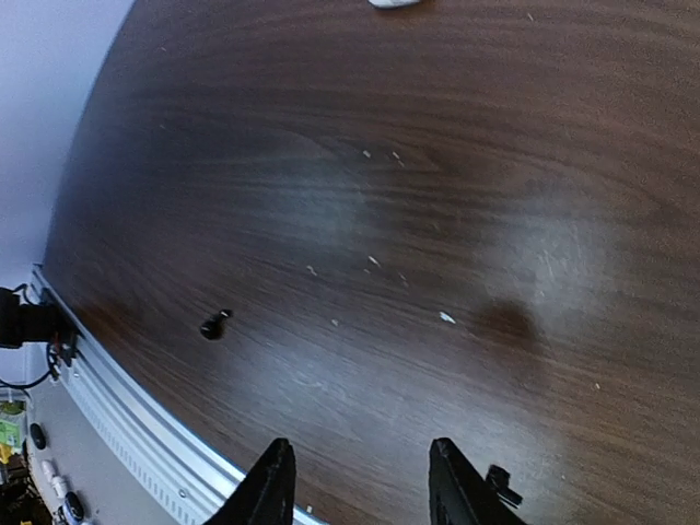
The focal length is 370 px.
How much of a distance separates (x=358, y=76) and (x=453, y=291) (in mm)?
177

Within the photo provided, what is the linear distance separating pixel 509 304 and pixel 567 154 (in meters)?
0.098

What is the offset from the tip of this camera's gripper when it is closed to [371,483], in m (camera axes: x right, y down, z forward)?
(0.009, 0.098, 0.130)

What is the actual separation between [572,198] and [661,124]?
83 mm

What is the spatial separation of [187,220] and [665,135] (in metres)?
0.393

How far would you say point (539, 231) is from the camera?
0.197 m

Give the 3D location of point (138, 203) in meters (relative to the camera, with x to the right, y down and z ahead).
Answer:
(-0.254, -0.066, 0.381)

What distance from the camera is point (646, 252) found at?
166 mm

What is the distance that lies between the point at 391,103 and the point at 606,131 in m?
0.148

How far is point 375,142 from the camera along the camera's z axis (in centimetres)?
25.1

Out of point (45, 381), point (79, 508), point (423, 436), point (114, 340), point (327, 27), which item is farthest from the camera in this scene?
point (45, 381)

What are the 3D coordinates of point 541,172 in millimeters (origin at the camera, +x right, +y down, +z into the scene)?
(112, -53, 199)

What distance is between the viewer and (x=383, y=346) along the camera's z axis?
23.1 cm

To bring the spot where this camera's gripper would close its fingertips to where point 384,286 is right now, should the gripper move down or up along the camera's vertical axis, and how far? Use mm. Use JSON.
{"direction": "up", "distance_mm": 38}

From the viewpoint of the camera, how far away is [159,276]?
34.5 centimetres

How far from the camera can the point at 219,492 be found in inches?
11.04

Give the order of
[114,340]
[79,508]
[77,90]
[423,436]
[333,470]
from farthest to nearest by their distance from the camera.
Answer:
1. [77,90]
2. [79,508]
3. [114,340]
4. [333,470]
5. [423,436]

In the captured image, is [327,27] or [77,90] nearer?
[327,27]

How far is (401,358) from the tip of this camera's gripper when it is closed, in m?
0.136

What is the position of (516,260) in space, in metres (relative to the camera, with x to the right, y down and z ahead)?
(0.093, 0.000, 0.201)

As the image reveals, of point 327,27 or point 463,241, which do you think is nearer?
point 463,241

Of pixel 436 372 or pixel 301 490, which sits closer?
pixel 436 372

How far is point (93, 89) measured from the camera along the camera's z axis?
53.8 cm

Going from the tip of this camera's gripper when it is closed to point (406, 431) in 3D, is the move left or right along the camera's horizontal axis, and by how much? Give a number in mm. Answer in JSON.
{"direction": "right", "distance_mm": 31}

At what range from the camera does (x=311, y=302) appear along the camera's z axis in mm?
259

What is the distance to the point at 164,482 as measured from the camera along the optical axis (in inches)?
12.43

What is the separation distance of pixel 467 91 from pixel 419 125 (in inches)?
1.62
